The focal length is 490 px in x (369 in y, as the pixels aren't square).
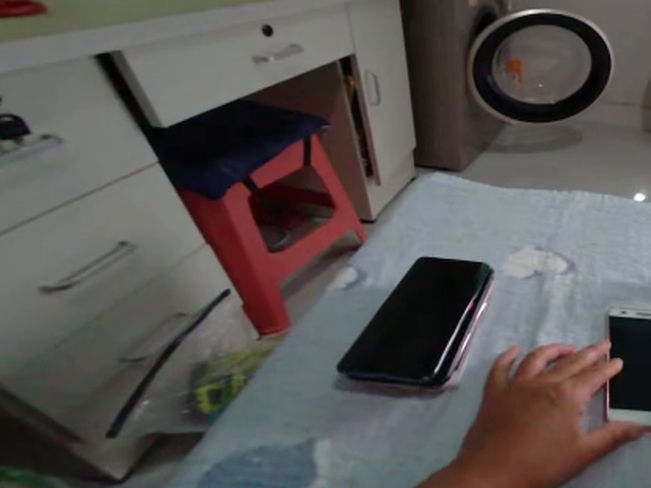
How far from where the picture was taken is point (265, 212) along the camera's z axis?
5.369 feet

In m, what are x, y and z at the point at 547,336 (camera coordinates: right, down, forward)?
(0.181, 0.117, 0.426)

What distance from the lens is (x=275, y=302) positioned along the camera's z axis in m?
1.159

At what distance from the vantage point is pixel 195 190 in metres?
0.940

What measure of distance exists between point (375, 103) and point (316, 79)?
20.5 centimetres

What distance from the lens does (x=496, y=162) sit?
179.2 cm

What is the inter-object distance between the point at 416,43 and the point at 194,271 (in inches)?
38.14

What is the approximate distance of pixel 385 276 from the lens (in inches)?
21.27

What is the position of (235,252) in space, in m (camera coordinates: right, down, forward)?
(-0.137, 0.016, 1.055)

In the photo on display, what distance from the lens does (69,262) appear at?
0.787m

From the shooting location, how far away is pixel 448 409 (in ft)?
1.301

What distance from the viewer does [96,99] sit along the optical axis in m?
0.723

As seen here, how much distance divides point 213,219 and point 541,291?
0.644 meters

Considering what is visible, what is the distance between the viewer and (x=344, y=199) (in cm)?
123.3

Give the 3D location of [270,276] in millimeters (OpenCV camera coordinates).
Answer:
(-90, 81, 1137)
